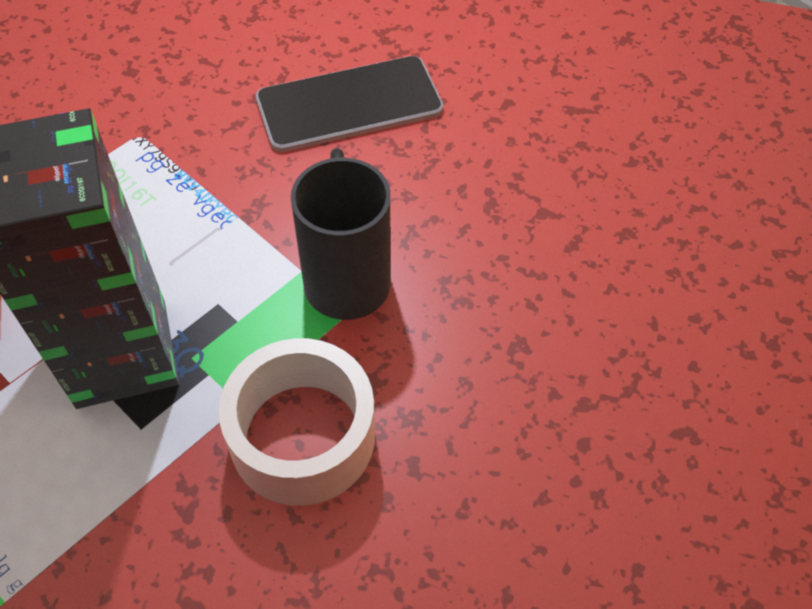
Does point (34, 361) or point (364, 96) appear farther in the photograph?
point (364, 96)

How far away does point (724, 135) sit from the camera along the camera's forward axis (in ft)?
2.531

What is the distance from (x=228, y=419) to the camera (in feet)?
1.866

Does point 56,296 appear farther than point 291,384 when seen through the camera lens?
No

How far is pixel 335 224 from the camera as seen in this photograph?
0.670 meters

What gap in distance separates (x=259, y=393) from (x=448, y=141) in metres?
0.282

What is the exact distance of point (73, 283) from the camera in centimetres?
51.2

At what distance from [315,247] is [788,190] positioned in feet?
1.319

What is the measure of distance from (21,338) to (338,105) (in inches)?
12.48

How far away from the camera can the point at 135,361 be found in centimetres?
59.6

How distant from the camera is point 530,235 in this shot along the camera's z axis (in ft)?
2.333

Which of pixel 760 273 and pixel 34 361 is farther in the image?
pixel 760 273

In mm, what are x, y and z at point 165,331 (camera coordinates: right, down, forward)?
(-166, 18, 625)

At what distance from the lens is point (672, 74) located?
2.660 ft

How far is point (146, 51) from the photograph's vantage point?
81.7cm

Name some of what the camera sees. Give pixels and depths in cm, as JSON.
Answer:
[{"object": "mug", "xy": [346, 258], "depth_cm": 60.1}]

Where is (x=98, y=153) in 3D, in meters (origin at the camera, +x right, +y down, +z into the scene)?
(-0.168, -0.083, 0.496)

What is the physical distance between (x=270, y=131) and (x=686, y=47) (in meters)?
0.388
